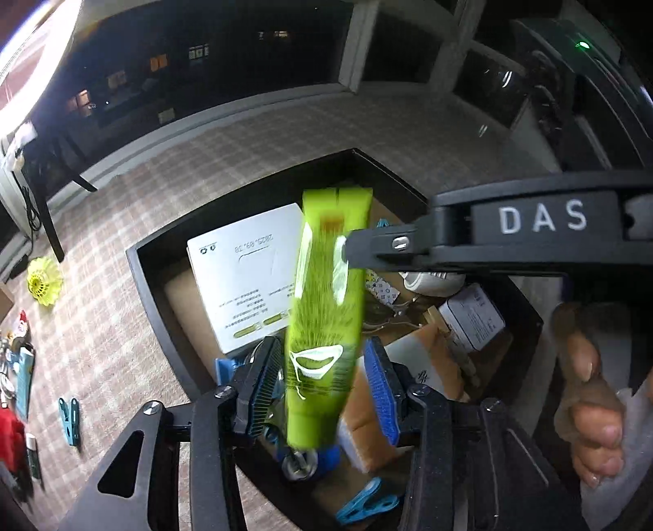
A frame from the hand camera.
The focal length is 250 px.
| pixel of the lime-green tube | x=327, y=327 |
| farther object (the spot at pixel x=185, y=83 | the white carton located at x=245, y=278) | spot at pixel x=185, y=83 |
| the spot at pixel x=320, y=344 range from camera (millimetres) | 118 |
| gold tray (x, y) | Not in this picture |
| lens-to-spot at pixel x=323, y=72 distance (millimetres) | 569 |
